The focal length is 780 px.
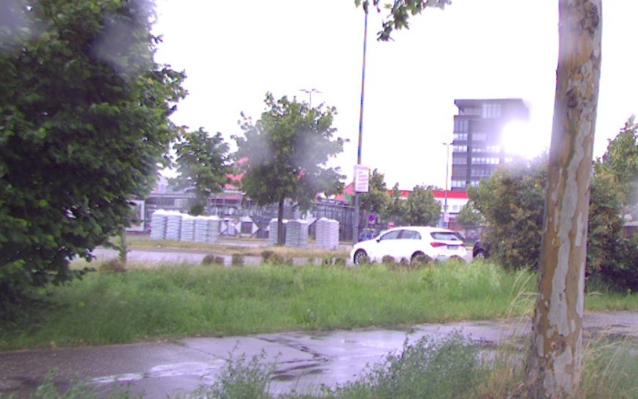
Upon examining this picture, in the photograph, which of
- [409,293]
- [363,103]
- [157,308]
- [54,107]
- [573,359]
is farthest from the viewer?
[363,103]

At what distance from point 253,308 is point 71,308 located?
8.38 ft

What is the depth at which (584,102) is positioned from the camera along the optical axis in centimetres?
486

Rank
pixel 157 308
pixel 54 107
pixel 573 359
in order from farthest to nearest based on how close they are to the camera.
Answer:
pixel 157 308 → pixel 54 107 → pixel 573 359

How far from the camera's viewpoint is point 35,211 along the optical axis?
9.44 meters

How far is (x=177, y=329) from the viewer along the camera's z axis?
33.5 feet

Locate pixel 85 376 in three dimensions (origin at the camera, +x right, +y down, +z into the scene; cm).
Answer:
(-215, 159, 742)

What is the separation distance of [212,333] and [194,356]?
1.72 m

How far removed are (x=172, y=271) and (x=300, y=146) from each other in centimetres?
2153

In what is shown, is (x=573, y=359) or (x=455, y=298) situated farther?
(x=455, y=298)

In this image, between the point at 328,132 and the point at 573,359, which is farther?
the point at 328,132

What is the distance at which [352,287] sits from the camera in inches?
586

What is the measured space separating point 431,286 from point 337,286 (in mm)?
1888

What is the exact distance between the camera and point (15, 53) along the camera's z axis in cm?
927

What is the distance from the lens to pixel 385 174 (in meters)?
54.6

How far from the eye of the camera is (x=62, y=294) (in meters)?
12.2

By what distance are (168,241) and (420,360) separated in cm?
3331

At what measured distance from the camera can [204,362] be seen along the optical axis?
8223mm

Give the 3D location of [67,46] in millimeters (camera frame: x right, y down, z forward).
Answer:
(-2697, -1574, 8842)

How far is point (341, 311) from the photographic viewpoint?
12407 millimetres

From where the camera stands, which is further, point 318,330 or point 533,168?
point 533,168

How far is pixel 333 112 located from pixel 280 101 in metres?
2.67

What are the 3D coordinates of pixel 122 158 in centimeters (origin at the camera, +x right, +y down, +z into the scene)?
(-261, -52, 1083)
